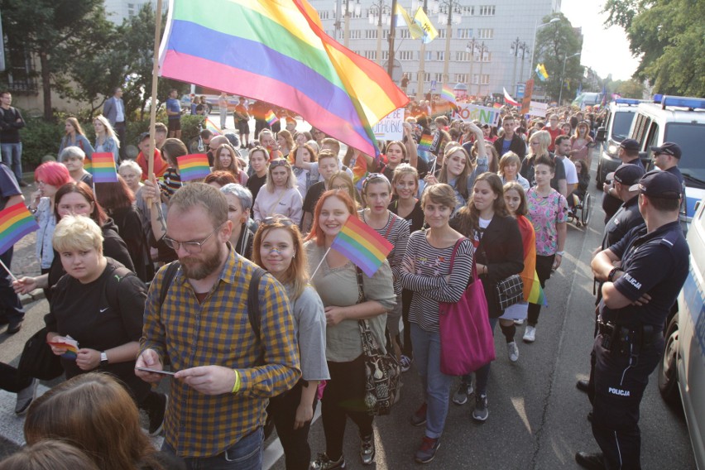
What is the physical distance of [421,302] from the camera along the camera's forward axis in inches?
147

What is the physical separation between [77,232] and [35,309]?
12.1 ft

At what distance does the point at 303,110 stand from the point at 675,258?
2.48 meters

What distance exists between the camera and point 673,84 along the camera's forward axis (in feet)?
69.0

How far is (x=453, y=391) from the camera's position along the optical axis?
4535mm

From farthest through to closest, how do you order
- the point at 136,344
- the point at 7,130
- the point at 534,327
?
the point at 7,130
the point at 534,327
the point at 136,344

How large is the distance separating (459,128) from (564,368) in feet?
29.9

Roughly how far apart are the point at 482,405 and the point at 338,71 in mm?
2835

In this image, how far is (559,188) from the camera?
7.29 m

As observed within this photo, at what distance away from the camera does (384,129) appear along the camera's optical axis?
24.2 feet

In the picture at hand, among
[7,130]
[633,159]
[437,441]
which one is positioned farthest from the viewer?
[7,130]

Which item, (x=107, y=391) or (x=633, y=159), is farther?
(x=633, y=159)

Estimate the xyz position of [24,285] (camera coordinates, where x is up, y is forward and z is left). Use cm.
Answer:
(-34, 339, 217)

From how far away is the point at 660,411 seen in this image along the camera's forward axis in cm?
434

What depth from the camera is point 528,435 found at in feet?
12.9

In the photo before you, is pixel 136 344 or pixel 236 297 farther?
pixel 136 344

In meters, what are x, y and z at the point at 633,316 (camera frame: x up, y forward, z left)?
(-0.49, 3.06, -1.67)

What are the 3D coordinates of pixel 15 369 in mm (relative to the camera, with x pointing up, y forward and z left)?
(-954, 3641, 2392)

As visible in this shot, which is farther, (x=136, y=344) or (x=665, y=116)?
(x=665, y=116)

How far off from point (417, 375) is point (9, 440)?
3.28 metres

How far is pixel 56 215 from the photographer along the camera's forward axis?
13.7 feet

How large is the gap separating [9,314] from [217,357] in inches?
169

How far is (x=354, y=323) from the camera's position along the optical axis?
10.6ft
